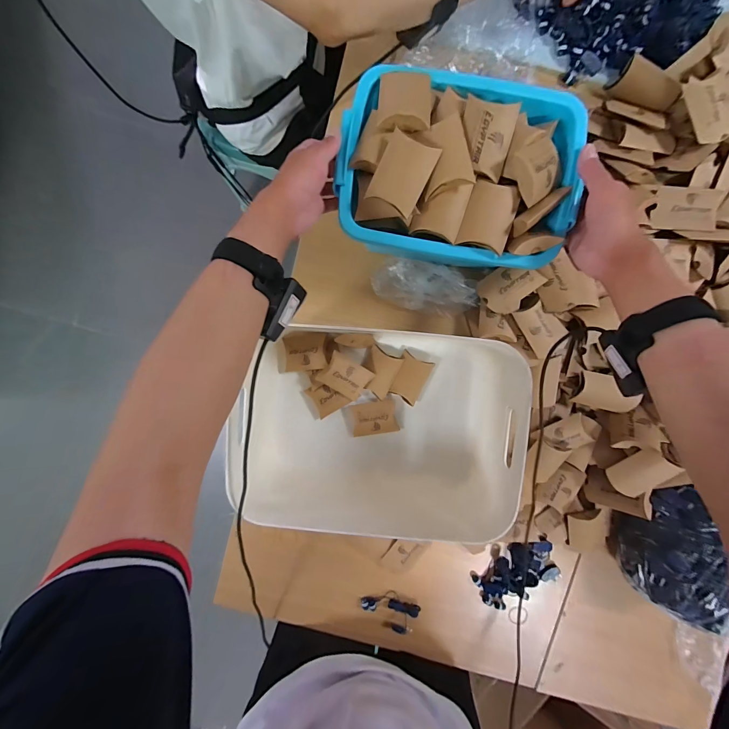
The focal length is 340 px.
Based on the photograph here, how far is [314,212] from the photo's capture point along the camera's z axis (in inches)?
15.05

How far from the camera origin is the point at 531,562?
0.581m

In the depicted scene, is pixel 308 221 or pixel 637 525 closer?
pixel 308 221

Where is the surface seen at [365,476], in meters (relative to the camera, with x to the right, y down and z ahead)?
(0.002, 0.184, 0.556)

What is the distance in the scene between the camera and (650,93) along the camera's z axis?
484 millimetres

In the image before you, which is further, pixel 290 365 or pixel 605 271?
pixel 290 365

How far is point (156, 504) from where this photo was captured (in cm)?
21.4

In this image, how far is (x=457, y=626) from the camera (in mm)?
632

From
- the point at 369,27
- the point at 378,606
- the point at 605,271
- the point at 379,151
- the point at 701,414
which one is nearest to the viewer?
the point at 701,414

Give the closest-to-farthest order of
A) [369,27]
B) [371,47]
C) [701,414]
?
1. [701,414]
2. [369,27]
3. [371,47]

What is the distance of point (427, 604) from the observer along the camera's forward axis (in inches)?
24.71

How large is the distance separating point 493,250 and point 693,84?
41.7 centimetres

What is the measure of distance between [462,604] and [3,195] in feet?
7.030

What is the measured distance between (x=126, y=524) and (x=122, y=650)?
2.51 inches

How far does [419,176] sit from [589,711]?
1.456 m

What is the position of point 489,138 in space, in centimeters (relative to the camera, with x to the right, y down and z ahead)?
(13.4, -24.1, 36.1)

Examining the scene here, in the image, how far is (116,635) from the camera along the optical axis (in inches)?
7.23

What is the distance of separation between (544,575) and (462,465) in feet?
0.910

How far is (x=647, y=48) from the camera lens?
48.8cm

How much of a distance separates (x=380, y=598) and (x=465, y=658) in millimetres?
200

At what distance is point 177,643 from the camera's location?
205 mm

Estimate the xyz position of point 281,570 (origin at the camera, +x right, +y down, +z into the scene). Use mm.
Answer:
(-150, 370, 609)

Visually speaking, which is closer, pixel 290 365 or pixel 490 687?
pixel 290 365
